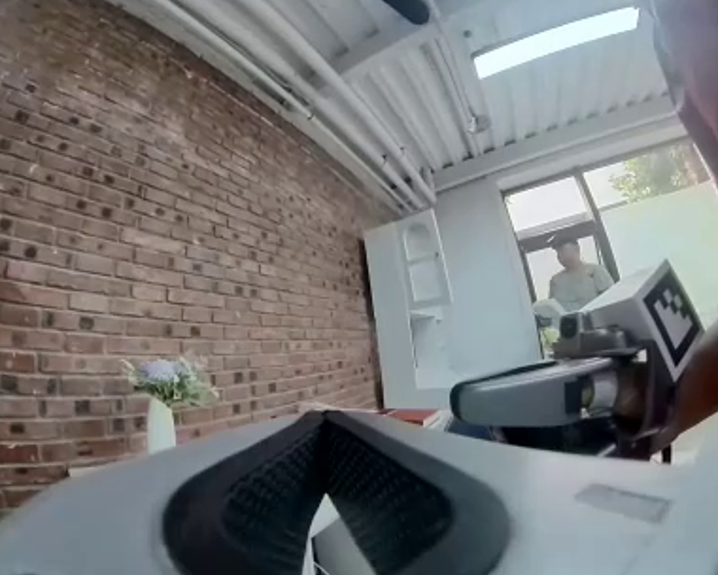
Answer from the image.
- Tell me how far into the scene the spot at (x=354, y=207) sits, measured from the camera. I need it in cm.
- Around 232.4 centimetres.
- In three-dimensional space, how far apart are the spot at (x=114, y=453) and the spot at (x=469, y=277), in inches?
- I get 121.7 inches.
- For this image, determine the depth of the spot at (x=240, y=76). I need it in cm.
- The spot at (x=240, y=76) sits about 133.2 centimetres away.
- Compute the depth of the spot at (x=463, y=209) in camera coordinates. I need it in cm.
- Depth: 311.8 centimetres.
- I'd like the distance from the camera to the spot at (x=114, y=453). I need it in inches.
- That's 22.6 inches.
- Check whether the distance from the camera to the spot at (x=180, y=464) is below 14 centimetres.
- Yes
